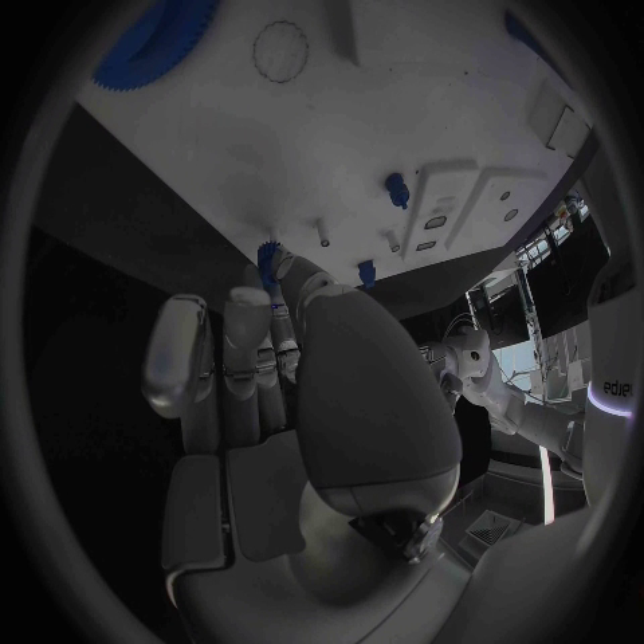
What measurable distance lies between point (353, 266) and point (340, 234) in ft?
0.209

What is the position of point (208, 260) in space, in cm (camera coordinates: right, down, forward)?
(-10.6, -4.7, 15.2)

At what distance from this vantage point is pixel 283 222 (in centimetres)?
13.4

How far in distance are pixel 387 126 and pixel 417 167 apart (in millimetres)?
41

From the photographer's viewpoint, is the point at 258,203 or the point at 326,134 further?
the point at 258,203

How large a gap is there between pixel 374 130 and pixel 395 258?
156mm

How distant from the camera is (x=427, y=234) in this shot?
16.3cm

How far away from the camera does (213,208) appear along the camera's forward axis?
0.104 metres

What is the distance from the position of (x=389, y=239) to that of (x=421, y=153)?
81 mm

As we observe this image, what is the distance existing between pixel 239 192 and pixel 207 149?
1.28 inches

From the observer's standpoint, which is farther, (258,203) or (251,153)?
(258,203)

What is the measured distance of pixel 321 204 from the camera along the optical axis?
126mm

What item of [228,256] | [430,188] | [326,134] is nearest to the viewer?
[326,134]

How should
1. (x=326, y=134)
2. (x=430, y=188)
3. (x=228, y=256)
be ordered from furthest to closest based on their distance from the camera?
(x=228, y=256) → (x=430, y=188) → (x=326, y=134)

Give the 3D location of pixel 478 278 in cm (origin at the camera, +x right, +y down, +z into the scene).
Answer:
(42.1, -9.0, 35.8)

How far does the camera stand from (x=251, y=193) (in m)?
0.104

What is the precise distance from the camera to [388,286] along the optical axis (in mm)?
304

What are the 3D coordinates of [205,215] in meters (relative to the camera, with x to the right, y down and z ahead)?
(-0.081, -0.061, 0.107)

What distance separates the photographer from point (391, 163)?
0.099 metres

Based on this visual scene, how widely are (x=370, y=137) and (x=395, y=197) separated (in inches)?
1.54

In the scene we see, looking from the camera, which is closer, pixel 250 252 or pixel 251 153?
pixel 251 153

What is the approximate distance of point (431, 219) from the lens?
0.468 ft

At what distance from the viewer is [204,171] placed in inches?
3.11
